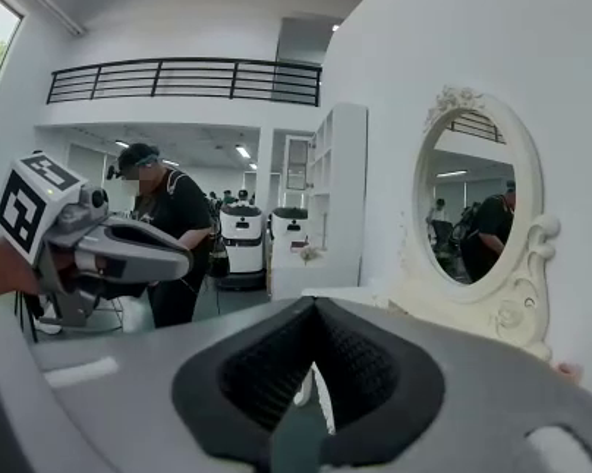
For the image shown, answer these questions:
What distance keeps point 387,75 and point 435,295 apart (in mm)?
1144

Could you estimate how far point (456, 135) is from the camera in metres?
0.592

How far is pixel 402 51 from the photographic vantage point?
0.783 metres

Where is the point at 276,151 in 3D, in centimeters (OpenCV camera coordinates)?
(-33.3, -134.3, 334.9)

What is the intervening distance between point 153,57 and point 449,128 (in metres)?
4.882

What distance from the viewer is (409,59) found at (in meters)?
0.738

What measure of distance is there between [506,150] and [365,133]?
1.058 metres

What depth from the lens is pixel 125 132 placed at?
3521 millimetres

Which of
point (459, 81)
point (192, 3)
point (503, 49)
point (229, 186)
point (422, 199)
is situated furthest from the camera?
point (229, 186)

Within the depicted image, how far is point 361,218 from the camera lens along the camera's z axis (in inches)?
56.49

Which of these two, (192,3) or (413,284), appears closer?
(413,284)

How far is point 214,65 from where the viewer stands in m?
3.012

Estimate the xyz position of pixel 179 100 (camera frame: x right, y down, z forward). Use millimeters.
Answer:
(-1997, -2165, 3034)

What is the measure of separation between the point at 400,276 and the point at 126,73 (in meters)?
5.141

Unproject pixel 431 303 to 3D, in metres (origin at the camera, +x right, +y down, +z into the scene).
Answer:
(0.476, 0.258, 0.714)

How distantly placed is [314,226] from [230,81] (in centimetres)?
295.4

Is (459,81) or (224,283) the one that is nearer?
(459,81)

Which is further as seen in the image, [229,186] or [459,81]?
[229,186]

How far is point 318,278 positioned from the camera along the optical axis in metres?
1.473

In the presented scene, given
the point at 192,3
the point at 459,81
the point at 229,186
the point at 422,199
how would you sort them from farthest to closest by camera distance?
the point at 229,186 → the point at 192,3 → the point at 422,199 → the point at 459,81

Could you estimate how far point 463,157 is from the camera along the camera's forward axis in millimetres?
586

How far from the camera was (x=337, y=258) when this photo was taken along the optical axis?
1464mm

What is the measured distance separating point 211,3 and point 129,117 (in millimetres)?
2737
